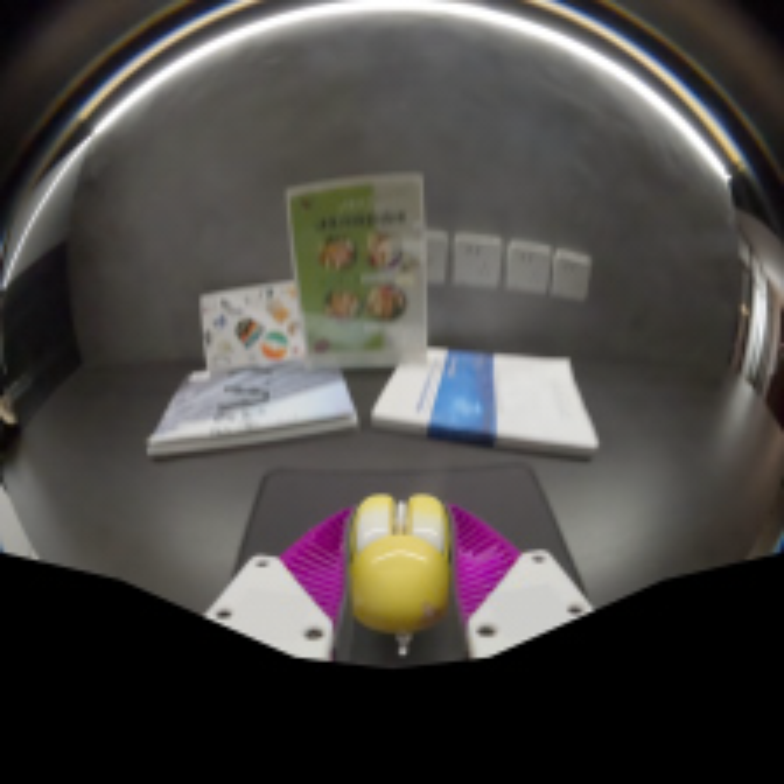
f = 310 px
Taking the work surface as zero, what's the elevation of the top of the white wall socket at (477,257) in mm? Approximately 231 millimeters
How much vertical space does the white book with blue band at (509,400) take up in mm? Approximately 30 millimeters
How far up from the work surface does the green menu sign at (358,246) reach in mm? Approximately 313 millimeters
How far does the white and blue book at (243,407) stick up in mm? Approximately 23 millimeters
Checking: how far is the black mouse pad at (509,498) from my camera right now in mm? Approximately 284 millimeters
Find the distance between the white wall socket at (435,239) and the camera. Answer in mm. Approximately 491 millimeters
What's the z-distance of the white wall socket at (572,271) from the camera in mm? Approximately 495 millimeters
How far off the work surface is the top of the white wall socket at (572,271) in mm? Approximately 232 millimeters
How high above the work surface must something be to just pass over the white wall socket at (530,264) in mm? Approximately 231 millimeters
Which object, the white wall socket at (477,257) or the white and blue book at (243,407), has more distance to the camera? The white wall socket
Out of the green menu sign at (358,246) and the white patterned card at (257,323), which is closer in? The green menu sign
